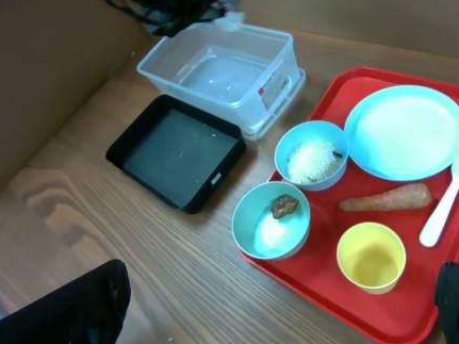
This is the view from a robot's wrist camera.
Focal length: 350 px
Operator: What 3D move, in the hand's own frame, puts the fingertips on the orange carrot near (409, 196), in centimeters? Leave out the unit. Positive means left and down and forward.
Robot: -17.1, 17.9, 33.1
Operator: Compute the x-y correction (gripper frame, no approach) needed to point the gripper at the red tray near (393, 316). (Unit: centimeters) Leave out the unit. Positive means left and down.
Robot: -13.7, 29.2
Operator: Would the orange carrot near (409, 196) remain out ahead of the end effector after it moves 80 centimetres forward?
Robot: No
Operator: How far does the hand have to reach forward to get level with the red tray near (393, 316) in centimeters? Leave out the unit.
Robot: 23.1
